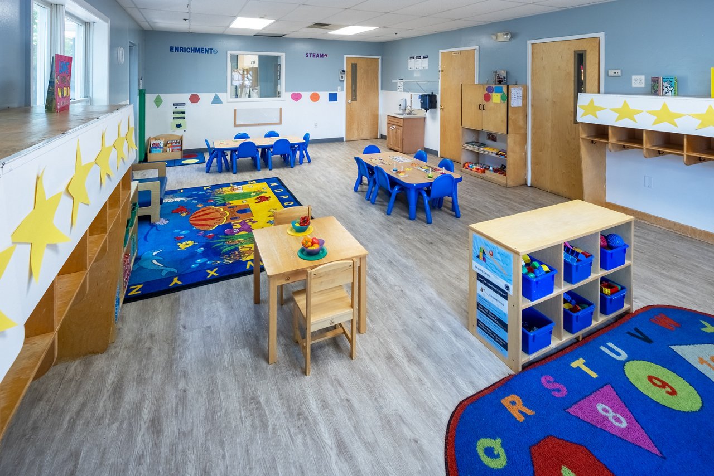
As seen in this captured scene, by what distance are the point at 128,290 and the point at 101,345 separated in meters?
0.88

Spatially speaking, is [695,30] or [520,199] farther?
[520,199]

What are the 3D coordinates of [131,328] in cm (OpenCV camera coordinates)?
(-163, 66, 292)

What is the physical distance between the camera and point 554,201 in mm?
5930

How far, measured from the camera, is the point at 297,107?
10281 mm

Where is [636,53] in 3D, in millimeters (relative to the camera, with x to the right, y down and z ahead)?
(3348, -2211, 4828)

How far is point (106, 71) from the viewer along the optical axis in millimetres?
4625

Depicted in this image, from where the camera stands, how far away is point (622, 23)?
16.2 feet

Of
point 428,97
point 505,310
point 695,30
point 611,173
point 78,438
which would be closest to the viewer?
point 78,438

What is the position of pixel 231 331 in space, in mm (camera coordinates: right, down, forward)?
(-910, 680, 2912)

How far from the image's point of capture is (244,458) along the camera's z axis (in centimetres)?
192

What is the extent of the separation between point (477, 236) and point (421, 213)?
9.27ft

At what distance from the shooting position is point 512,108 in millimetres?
6391

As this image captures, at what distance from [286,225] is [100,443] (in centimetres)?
175

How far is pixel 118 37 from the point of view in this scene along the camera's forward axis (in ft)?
17.6

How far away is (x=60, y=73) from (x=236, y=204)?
11.5 ft

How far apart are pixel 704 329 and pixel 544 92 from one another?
4.42 m

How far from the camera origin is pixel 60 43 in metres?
3.41

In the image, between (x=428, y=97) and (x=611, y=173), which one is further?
(x=428, y=97)

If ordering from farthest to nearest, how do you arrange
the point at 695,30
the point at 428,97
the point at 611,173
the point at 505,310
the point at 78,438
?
the point at 428,97 > the point at 611,173 > the point at 695,30 > the point at 505,310 > the point at 78,438

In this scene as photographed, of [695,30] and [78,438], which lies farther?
[695,30]

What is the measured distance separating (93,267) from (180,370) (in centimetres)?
86

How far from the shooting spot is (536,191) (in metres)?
6.48
